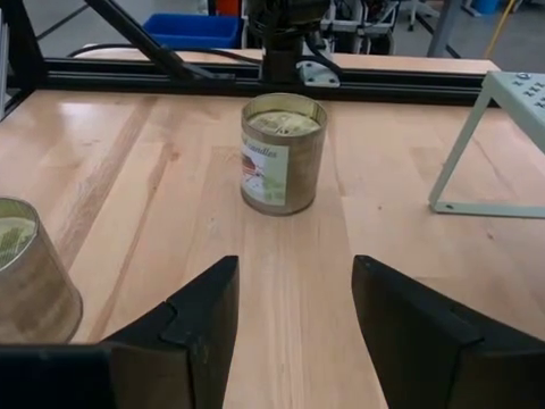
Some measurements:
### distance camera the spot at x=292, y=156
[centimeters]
The spot at x=292, y=156 sits about 30.7 centimeters away.

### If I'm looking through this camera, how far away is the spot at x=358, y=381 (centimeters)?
The camera is 24.1 centimeters from the spot at x=358, y=381.

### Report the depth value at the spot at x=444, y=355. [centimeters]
Looks like 6.2 centimeters.

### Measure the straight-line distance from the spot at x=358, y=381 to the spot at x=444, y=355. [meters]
roughly 0.202 meters

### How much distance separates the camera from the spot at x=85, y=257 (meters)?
0.305 meters or so.

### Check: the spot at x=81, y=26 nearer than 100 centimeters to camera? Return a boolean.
False

